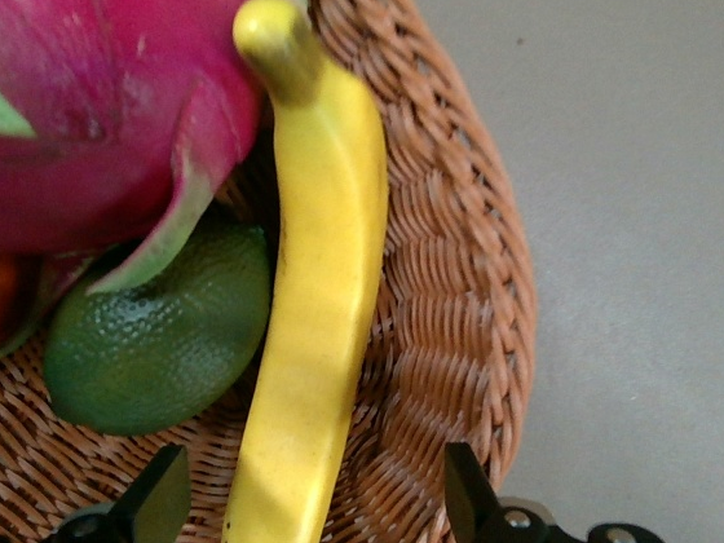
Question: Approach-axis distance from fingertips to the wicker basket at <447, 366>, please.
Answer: The wicker basket at <447, 366>: 1 cm.

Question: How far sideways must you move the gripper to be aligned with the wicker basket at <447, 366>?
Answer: It comes to 4 cm to the right.

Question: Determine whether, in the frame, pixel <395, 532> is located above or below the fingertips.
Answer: Pixel <395, 532> appears below the fingertips in the frame.

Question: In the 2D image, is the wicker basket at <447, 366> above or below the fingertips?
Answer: In the 2D image, the wicker basket at <447, 366> is above the fingertips.

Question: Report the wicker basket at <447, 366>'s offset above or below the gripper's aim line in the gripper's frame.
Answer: Move 3 cm up.

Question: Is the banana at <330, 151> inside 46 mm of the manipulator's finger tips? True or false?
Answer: False.

